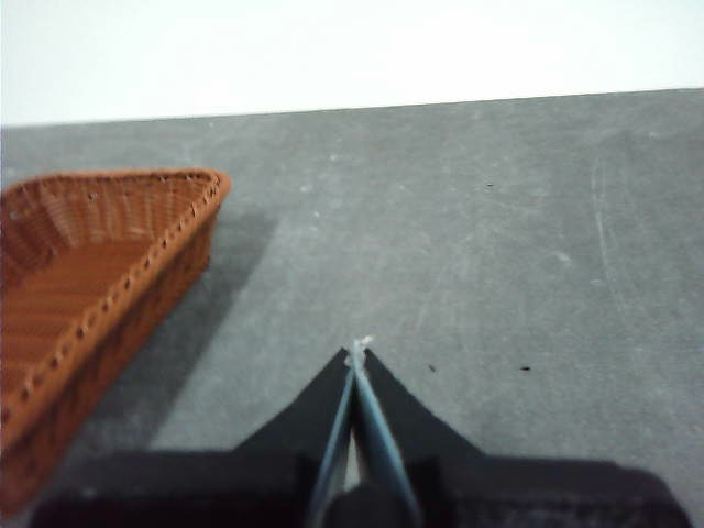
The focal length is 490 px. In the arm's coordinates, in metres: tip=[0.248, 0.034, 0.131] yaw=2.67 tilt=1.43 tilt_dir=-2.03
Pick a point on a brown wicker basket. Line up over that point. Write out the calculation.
Brown wicker basket: pixel (103, 248)
Spot straight below the gripper: below the image
Gap right in the image ≈ -0.232 m
Gap up in the image ≈ 0.279 m
Image right, in the arm's axes = (cos(yaw), sin(yaw)) = (cos(2.67), sin(2.67)) = (-0.891, 0.454)
Image up, in the arm's axes = (-sin(yaw), cos(yaw)) = (-0.454, -0.891)
Move = gap right × image right + gap up × image up = -0.232 × (-0.891, 0.454) + 0.279 × (-0.454, -0.891) = (0.080, -0.354) m
Goal = tip + move = (0.248, 0.034) + (0.080, -0.354) = (0.328, -0.320) m
Distance to move = √(0.080² + (-0.354)²) = 0.363 m
Already lined up (within 0.02 m)? 0.363 ≥ 0.02, so no
